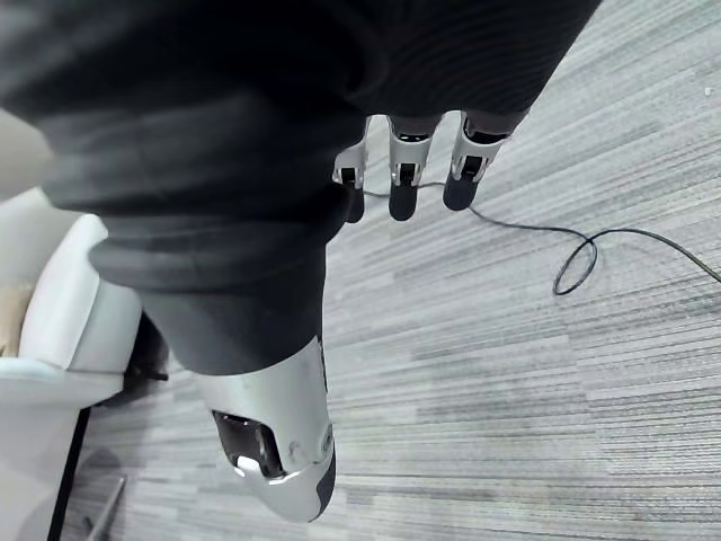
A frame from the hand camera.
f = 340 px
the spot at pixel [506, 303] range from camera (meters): 0.62
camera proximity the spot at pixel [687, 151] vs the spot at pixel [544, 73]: spot at pixel [544, 73]
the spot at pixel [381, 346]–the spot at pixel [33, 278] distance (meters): 1.57
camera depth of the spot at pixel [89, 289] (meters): 1.17
